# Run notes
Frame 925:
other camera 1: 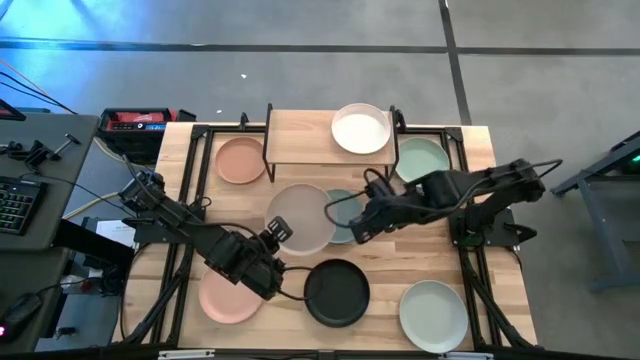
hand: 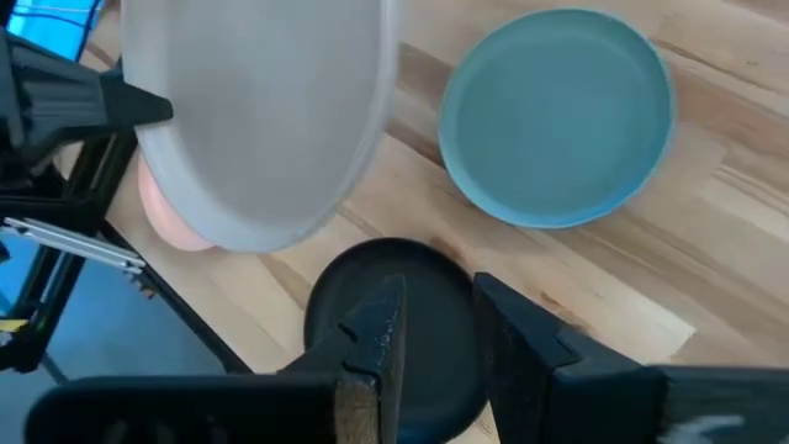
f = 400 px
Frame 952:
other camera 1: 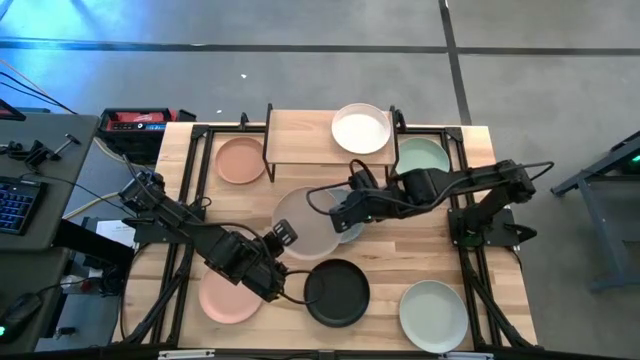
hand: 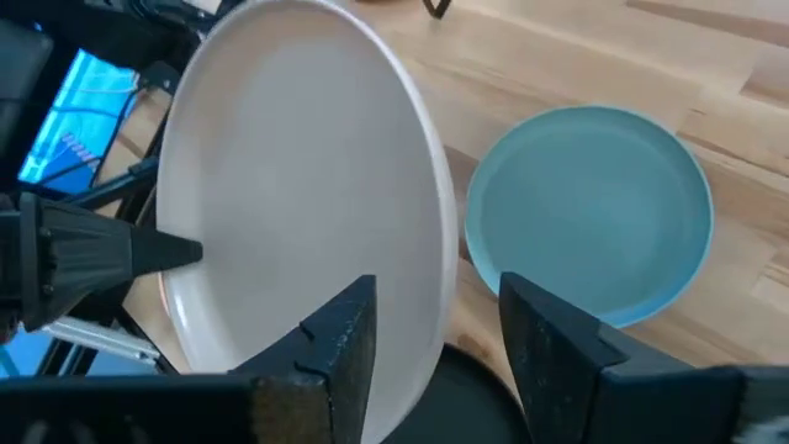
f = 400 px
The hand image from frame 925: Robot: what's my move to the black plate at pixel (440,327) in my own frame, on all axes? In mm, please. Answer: Right 26 millimeters; down 171 millimeters; forward 226 millimeters
